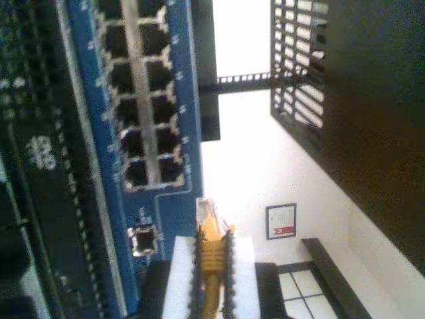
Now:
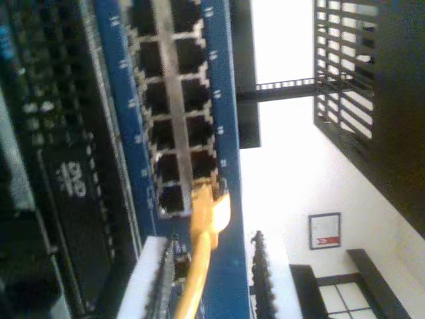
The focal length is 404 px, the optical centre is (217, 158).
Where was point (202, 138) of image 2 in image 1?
[166, 117]
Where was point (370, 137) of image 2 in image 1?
[321, 126]
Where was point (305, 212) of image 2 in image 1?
[262, 203]
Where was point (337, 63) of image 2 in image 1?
[292, 57]
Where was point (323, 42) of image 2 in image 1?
[279, 37]
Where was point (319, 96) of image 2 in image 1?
[275, 89]
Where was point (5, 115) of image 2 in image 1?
out of view
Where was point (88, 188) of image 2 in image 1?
[58, 161]
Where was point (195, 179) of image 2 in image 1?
[159, 155]
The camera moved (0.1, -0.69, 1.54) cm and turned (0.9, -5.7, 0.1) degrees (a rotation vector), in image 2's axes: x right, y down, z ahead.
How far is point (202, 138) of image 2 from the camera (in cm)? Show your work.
Match in image 1: (166, 117)
Lens distortion: small
Corrected for the turn = (166, 117) rotated by (-0.9, 5.7, -0.1) degrees = (206, 124)
Shift in y = 124 - 138 = -14 px
Pixels from centre = 124 - 158 = -34 px
Depth = (focal length × move down - pixels from centre × move ahead) / shift = (404 × (-0.69) - (-34) × 1.54) / (-14) = (-278.76 - (-52.36)) / (-14) = -226.4 / (-14) = 16.2 cm
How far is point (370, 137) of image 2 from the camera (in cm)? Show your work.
Match in image 1: (321, 126)
Lens distortion: small
Corrected for the turn = (321, 126) rotated by (-0.9, 5.7, -0.1) degrees = (365, 131)
Shift in y = 131 - 137 = -6 px, too small to triangulate
Depth by eye ≈ 42.2 cm
